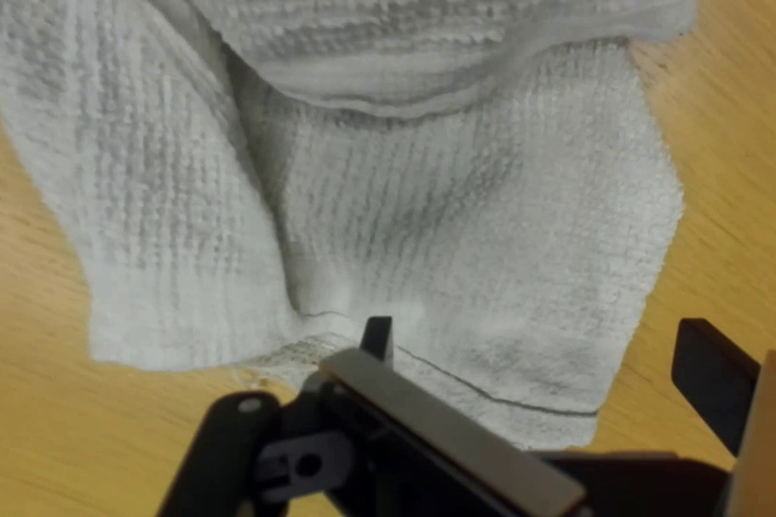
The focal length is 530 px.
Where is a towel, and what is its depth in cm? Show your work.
Location: (477, 215)
Edge pixels: (60, 224), (676, 224)
Apparent size = 676 − 60 = 616 px
Real size ≈ 21.0 cm
Distance = focal length × real size / apparent size = 530 × 21.0 / 616 = 18.1 cm
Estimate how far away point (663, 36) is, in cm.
17.9
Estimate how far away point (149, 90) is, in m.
0.153
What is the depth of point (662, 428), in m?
0.252
